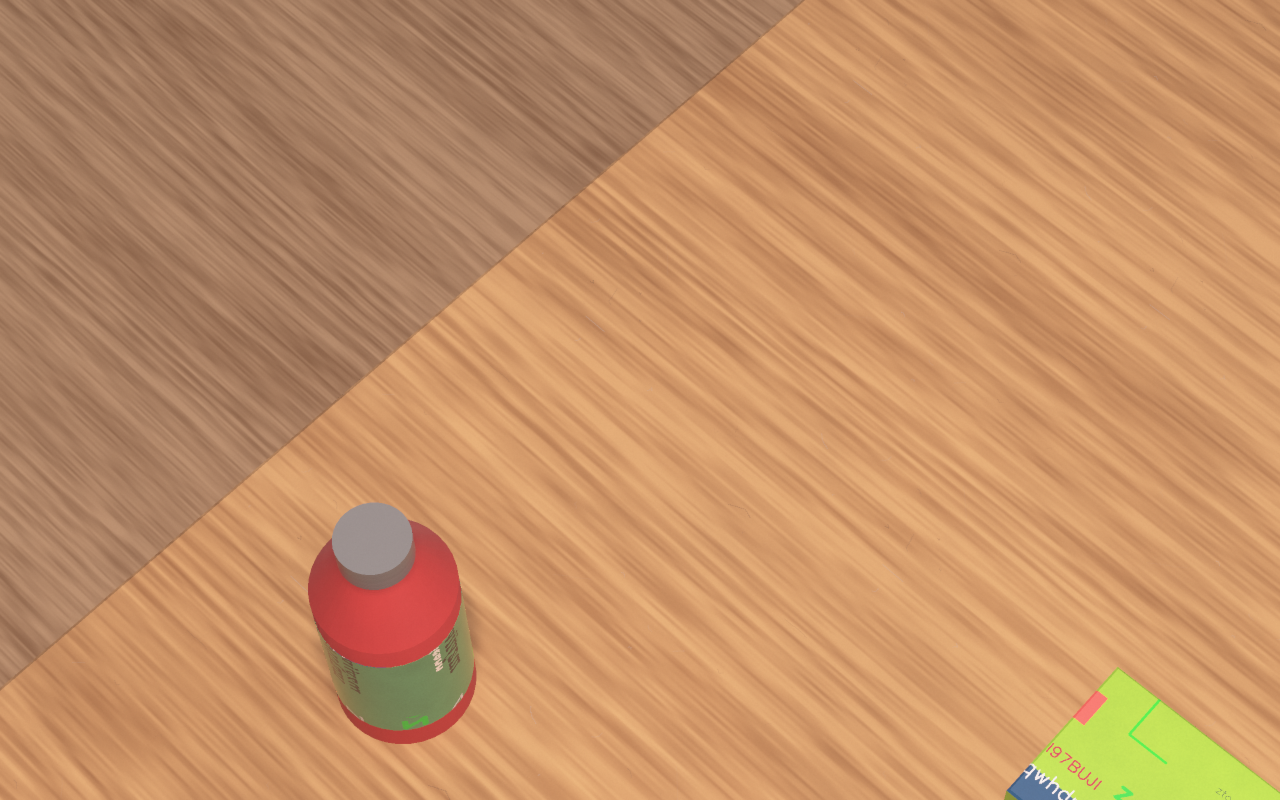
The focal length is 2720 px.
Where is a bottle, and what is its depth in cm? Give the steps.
Position in the image: (393, 625)
Edges: (319, 637), (464, 608)
Span in the image = √((464 - 319)² + (637 - 608)²) = 148 px
Real span ≈ 5.6 cm
Depth = focal length × real span / span in the image = 2720 × 5.6 / 148 = 102.9 cm
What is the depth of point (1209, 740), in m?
0.89
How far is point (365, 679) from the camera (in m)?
1.05
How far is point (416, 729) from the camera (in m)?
1.09
